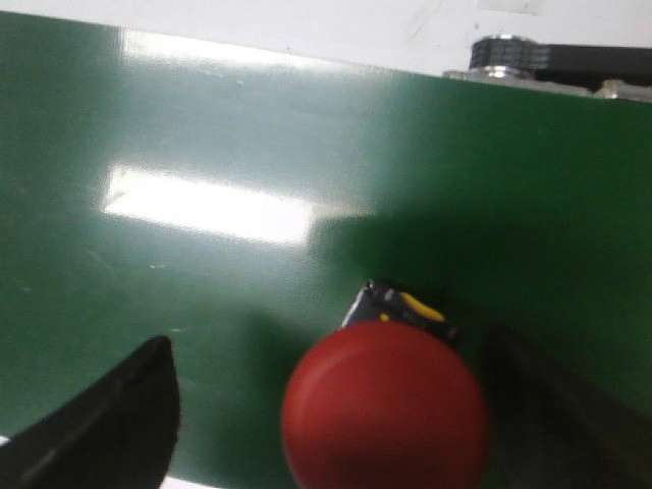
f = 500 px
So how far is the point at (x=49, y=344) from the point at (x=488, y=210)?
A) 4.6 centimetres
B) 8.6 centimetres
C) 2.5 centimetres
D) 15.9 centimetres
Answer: D
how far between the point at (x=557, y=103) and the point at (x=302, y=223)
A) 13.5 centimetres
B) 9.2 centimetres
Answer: B
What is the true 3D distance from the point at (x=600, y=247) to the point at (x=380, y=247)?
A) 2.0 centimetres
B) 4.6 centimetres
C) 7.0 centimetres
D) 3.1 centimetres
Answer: C
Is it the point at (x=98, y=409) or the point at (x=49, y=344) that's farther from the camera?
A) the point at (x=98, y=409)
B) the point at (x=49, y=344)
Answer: B
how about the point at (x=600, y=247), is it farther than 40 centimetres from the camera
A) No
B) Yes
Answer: A
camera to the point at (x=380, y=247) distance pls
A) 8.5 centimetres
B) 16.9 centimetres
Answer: B
